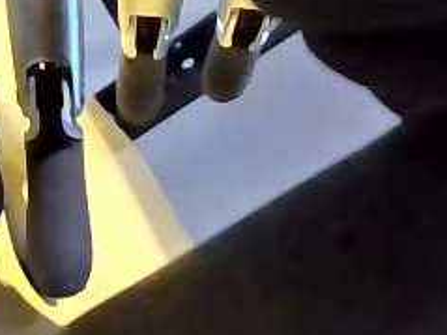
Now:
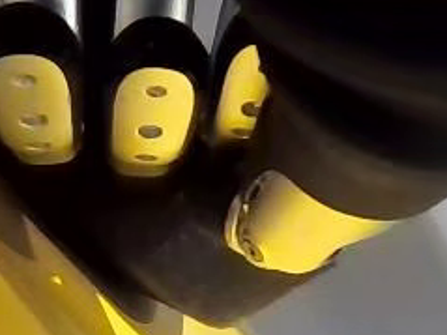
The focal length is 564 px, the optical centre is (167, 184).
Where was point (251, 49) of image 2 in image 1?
moved
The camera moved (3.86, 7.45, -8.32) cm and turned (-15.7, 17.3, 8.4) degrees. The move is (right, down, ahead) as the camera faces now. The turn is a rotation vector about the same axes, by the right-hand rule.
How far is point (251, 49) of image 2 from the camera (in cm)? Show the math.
In image 1: it moved, so can't triangulate
Depth ≈ 9.2 cm
